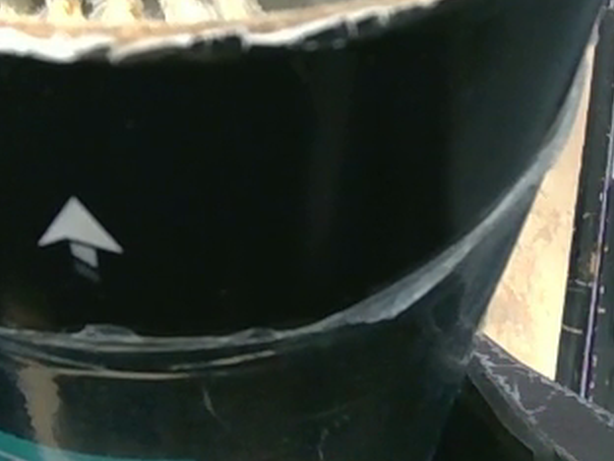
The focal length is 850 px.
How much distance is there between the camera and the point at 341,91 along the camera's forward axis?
44 mm

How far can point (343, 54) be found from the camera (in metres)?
0.043

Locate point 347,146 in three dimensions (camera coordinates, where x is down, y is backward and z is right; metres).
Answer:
(-0.005, -0.047, 0.002)

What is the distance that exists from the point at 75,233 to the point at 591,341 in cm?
47.5

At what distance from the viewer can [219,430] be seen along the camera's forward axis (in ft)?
0.217

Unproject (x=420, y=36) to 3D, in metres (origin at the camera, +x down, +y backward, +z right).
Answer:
(-0.010, -0.044, 0.006)

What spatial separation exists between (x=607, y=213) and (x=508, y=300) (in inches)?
3.89

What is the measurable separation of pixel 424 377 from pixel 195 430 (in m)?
0.022

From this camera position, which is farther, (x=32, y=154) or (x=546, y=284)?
(x=546, y=284)

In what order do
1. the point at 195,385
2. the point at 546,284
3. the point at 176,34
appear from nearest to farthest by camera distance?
the point at 176,34, the point at 195,385, the point at 546,284

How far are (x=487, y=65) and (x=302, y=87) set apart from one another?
1.2 cm

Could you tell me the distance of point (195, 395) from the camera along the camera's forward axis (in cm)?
6.2

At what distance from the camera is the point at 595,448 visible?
0.090m

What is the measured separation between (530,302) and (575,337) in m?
0.032

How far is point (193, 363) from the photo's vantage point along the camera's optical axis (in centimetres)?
5.9

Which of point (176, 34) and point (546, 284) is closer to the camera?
point (176, 34)

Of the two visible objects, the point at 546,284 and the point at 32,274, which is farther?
the point at 546,284

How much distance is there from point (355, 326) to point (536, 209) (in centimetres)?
51.1

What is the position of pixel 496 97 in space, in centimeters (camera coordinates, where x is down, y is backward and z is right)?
(-0.8, -5.1, 1.1)

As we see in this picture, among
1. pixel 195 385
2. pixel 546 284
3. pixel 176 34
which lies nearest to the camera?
pixel 176 34

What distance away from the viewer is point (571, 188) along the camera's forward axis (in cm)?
56.5

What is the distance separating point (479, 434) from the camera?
11.1 cm

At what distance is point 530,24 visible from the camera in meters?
0.048
